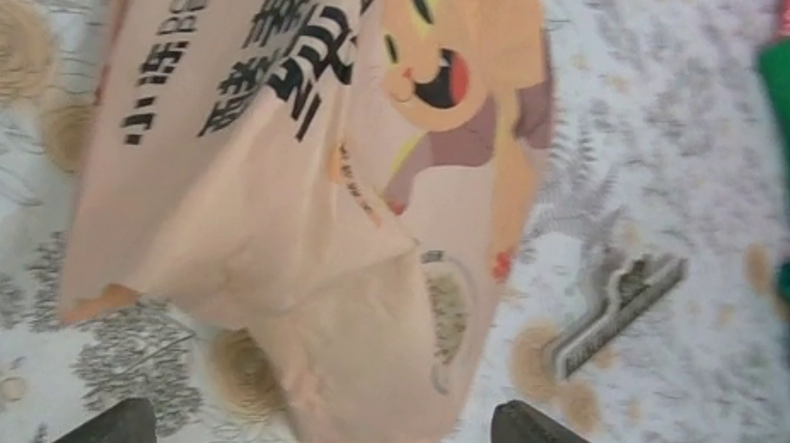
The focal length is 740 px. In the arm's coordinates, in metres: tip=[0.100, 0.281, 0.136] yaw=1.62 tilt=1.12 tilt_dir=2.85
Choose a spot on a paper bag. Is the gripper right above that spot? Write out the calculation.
Paper bag: at (321, 140)
Spot straight below the gripper: (116, 424)
Error right in the picture ~ 0.005 m
Error up in the picture ~ 0.063 m
Picture right, in the arm's axes = (cos(yaw), sin(yaw)) = (cos(1.62), sin(1.62)) = (-0.049, 0.999)
Picture up, in the arm's axes = (-sin(yaw), cos(yaw)) = (-0.999, -0.049)
Move = error right * picture right + error up * picture up = 0.005 * (-0.049, 0.999) + 0.063 * (-0.999, -0.049) = (-0.063, 0.002) m
Goal = tip + move = (0.100, 0.281) + (-0.063, 0.002) = (0.037, 0.283) m
Distance to move = sqrt((-0.063)**2 + 0.002**2) = 0.063 m
Lined up (within 0.02 m)? 0.063 >= 0.02, so no
